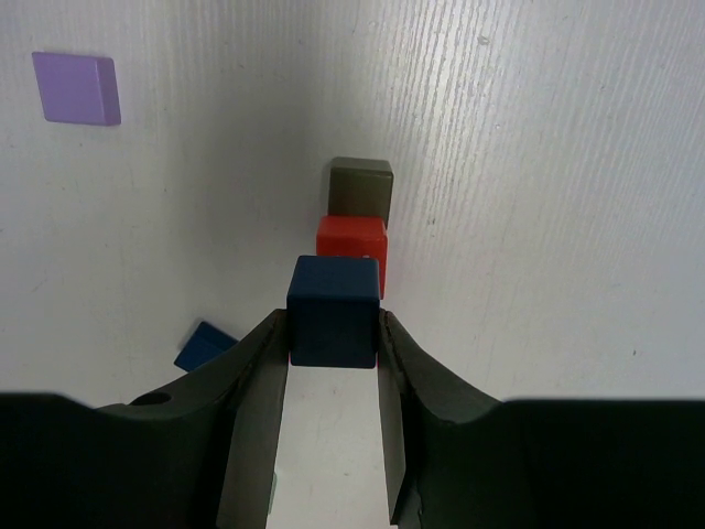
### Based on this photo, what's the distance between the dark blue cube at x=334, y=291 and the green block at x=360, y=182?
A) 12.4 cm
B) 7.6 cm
B

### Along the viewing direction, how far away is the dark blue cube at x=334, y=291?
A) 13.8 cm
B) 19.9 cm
A

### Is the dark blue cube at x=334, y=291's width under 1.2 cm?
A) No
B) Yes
A

